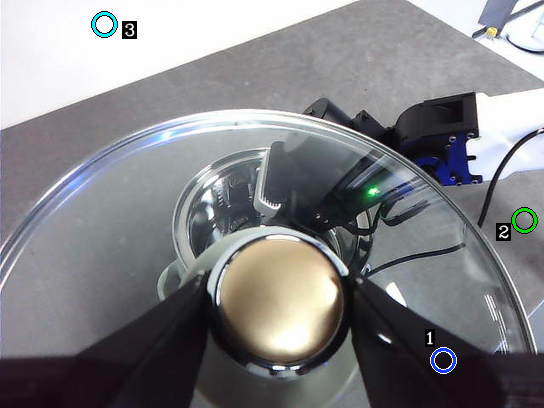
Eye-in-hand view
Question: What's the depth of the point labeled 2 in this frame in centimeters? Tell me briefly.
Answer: Estimated at 65.2 centimeters.

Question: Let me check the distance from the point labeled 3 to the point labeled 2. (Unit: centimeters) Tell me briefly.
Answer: Approximately 78.8 centimeters.

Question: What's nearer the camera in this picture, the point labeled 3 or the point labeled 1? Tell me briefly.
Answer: Should be the point labeled 1.

